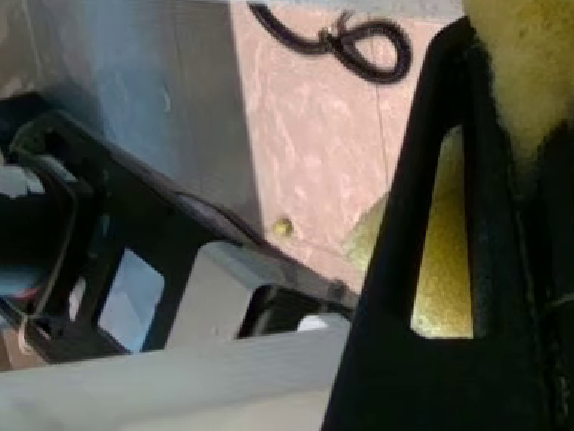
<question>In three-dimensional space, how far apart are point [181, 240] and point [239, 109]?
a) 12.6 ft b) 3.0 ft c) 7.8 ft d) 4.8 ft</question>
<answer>d</answer>
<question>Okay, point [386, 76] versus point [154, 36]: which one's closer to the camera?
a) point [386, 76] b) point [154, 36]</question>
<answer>a</answer>
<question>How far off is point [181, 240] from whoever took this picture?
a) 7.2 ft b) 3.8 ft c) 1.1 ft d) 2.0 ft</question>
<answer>d</answer>
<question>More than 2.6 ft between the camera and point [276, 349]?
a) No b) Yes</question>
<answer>a</answer>
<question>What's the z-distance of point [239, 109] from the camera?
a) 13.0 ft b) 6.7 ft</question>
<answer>b</answer>
